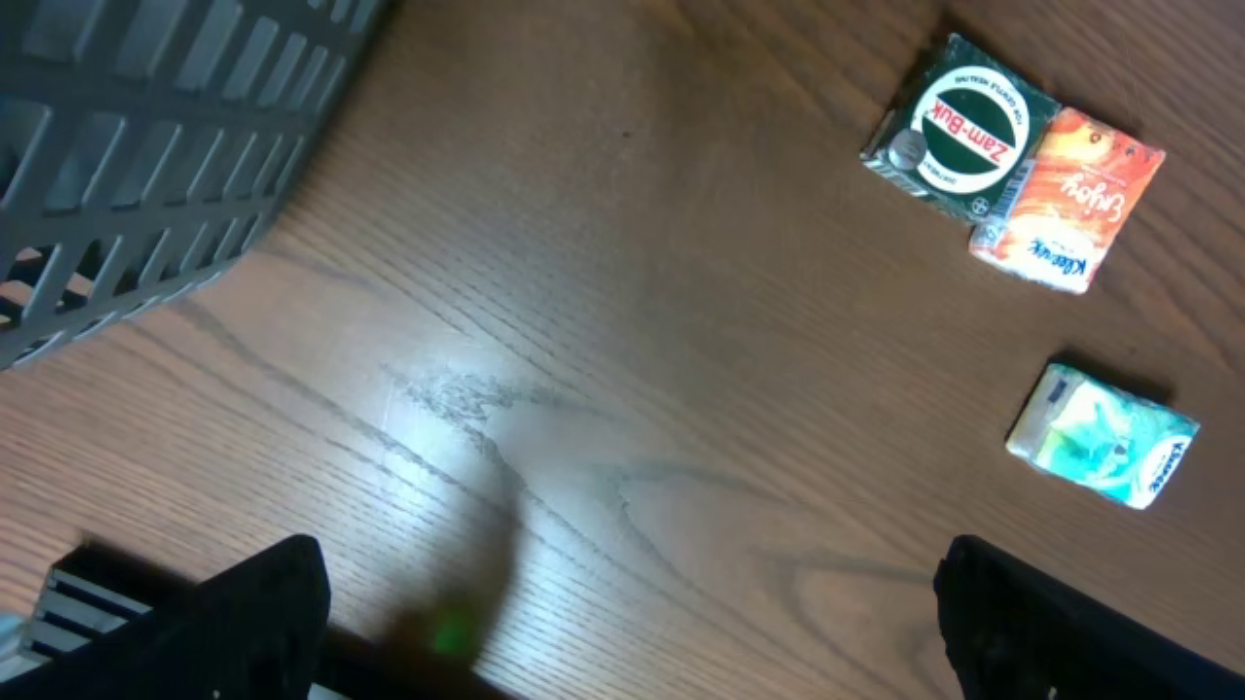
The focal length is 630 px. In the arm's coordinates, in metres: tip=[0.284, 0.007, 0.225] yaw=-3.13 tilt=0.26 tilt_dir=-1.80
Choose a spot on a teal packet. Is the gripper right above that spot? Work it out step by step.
Teal packet: pixel (1096, 436)
Spot straight below the gripper: (597, 324)
Error right in the image ≈ 0.251 m
Error up in the image ≈ -0.052 m
Image right, in the arm's axes = (cos(yaw), sin(yaw)) = (cos(-3.13), sin(-3.13)) = (-1.000, -0.012)
Image up, in the arm's axes = (-sin(yaw), cos(yaw)) = (0.012, -1.000)
Move = error right × image right + error up × image up = 0.251 × (-1.000, -0.012) + (-0.052) × (0.012, -1.000) = (-0.252, 0.049) m
New position = tip + move = (0.284, 0.007) + (-0.252, 0.049) = (0.032, 0.056) m
Length of the move = √((-0.252)² + 0.049²) = 0.257 m
Lined up (within 0.02 m)? 0.257 ≥ 0.02, so no
